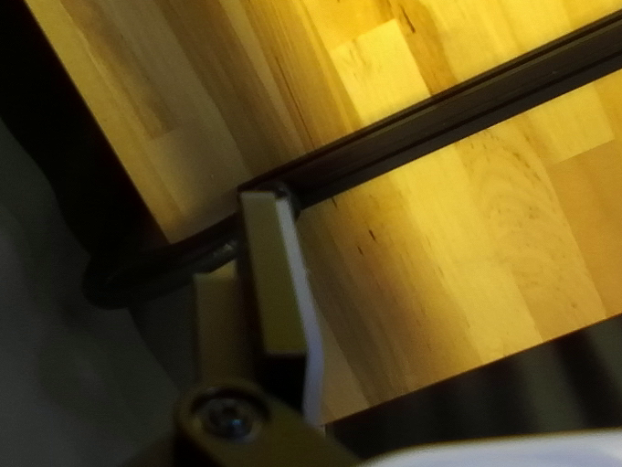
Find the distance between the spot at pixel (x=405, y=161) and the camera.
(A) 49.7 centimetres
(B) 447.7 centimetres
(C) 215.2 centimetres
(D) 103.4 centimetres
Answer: A
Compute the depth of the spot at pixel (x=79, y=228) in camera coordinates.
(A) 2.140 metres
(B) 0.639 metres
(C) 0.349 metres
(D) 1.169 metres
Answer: B
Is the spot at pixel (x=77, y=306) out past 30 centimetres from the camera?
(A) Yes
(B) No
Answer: A
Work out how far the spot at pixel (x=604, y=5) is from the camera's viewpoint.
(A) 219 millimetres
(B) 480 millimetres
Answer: B
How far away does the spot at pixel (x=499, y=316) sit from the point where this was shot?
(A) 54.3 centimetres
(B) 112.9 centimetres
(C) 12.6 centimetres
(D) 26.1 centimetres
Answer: A
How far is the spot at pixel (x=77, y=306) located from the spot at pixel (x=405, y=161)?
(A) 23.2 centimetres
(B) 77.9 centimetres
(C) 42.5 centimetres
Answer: A
